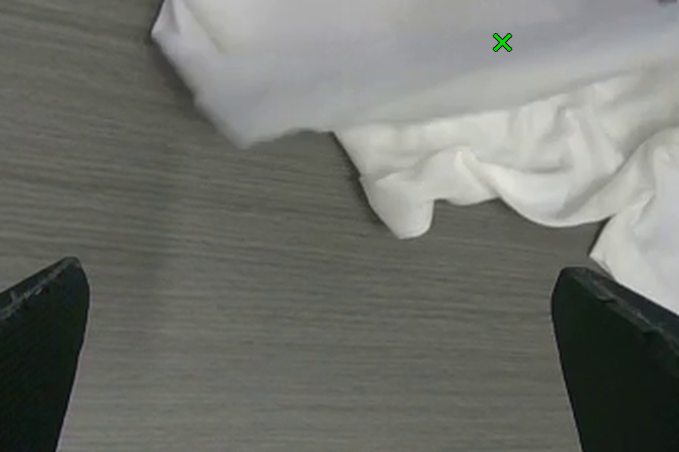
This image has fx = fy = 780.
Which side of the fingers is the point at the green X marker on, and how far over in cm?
Right: 8.8 centimetres
